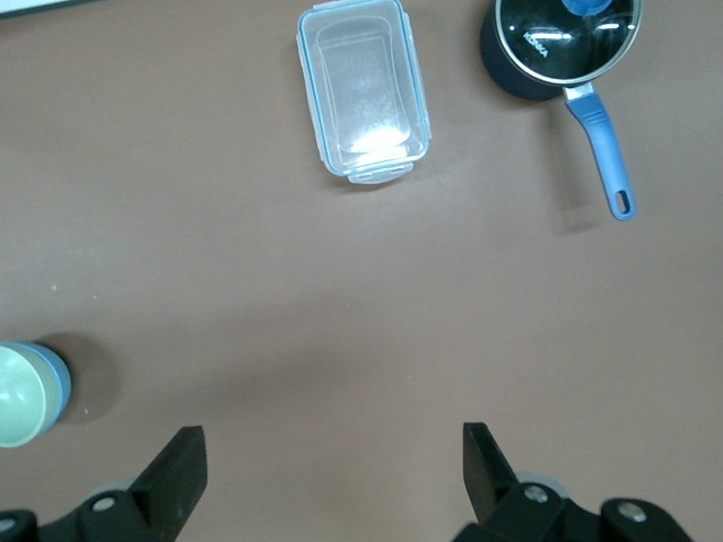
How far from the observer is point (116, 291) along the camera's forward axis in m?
0.631

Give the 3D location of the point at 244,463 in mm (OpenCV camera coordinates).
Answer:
(-181, 288, 657)

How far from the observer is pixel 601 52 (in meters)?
0.534

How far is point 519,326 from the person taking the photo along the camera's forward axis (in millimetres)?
637

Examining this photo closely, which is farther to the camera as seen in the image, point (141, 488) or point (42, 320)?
point (42, 320)

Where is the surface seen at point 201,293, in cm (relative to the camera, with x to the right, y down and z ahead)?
(-23.6, 2.9, 63.2)

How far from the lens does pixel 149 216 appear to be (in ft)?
2.037

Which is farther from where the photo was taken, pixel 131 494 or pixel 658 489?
pixel 658 489

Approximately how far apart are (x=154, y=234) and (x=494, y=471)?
0.618 m

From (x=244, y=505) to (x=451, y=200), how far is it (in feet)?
1.813

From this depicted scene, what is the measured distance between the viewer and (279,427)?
2.136 ft

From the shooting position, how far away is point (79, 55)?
597 mm

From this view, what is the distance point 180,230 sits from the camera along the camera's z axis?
62.3 centimetres

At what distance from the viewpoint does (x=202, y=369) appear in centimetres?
64.3

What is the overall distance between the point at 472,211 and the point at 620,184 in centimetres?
18.5

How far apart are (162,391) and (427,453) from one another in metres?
0.407

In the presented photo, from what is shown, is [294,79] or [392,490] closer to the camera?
[294,79]
